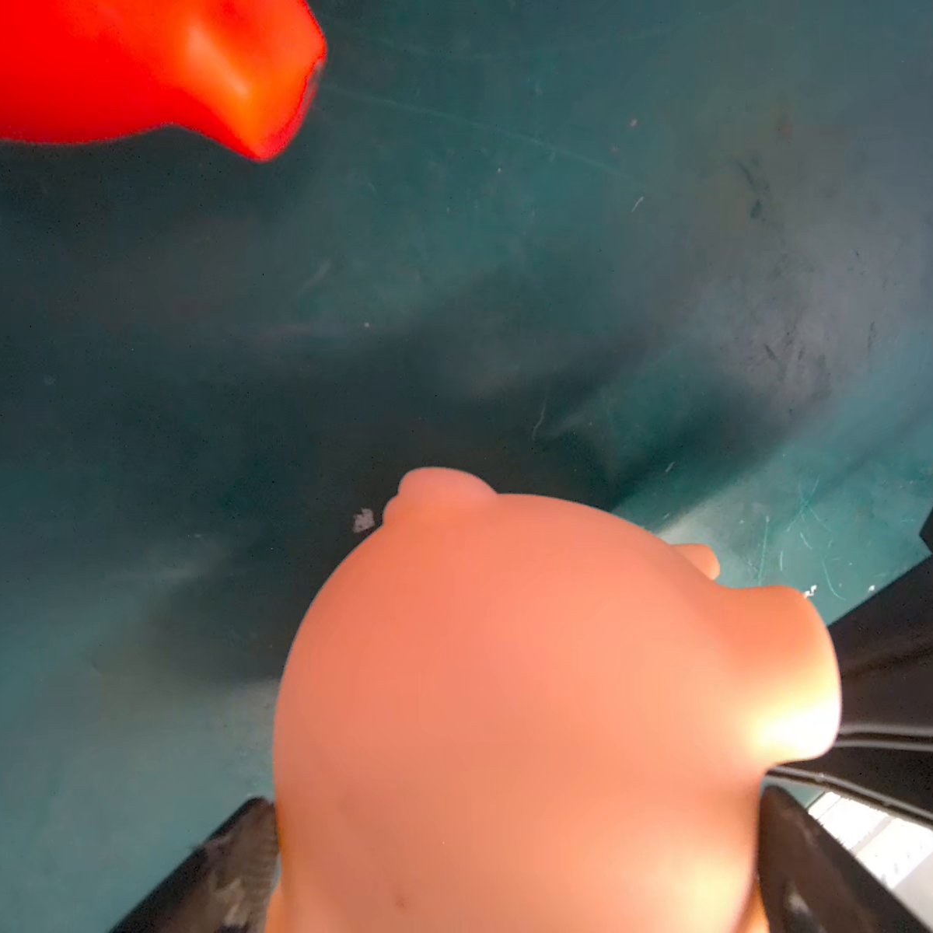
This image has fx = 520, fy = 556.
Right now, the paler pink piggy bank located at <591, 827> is 2.1 centimeters from the gripper tips.
